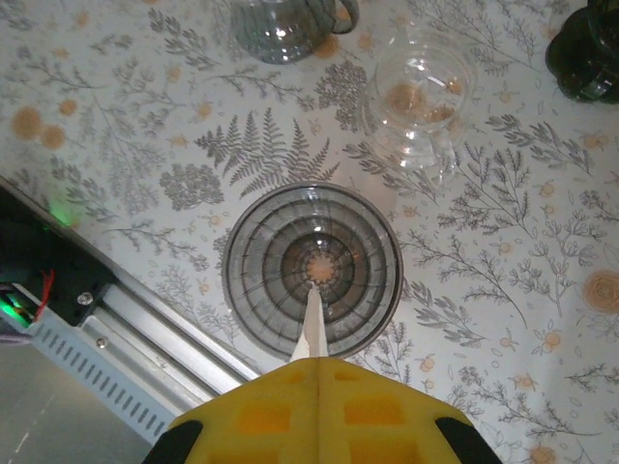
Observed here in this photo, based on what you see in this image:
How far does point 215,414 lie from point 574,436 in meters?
0.406

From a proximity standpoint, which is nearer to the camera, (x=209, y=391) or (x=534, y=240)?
(x=534, y=240)

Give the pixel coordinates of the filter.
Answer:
(312, 327)

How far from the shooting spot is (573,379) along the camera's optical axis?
344 millimetres

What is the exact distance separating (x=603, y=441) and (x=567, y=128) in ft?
0.952

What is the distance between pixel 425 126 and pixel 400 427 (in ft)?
1.179

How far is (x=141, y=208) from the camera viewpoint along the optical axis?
1.352 feet

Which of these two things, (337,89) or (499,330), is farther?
(337,89)

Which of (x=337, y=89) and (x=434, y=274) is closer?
(x=434, y=274)

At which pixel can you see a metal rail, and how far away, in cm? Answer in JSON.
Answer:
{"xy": [116, 329], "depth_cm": 40.7}

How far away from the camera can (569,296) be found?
0.349 m

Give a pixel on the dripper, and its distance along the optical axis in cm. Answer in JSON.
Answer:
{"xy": [261, 275], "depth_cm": 23.8}

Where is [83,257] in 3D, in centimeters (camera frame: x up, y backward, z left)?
(-2.8, -40.3, 24.6)

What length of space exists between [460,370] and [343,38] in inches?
14.01

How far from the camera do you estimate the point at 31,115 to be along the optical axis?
44.0 centimetres

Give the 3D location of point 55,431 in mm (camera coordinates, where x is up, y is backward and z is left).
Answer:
(-220, -411, 282)

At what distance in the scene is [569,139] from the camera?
1.179ft

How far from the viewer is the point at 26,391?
0.419m

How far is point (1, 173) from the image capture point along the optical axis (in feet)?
1.440

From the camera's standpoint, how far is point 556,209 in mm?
356
